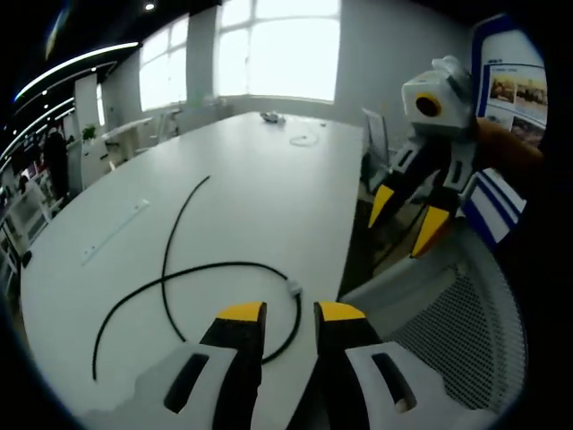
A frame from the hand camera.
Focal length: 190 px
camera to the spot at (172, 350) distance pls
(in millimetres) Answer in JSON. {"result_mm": 196}
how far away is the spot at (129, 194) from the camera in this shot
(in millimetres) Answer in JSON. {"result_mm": 507}
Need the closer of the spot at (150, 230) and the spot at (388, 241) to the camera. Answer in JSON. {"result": "spot at (150, 230)"}
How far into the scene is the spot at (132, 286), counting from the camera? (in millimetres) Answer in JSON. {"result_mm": 264}
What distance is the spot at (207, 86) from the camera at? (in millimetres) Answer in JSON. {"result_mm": 2086}
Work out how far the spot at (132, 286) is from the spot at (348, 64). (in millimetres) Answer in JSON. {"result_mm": 2471}
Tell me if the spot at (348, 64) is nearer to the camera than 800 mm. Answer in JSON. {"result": false}
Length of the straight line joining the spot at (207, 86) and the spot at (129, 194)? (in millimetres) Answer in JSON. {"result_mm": 2475}
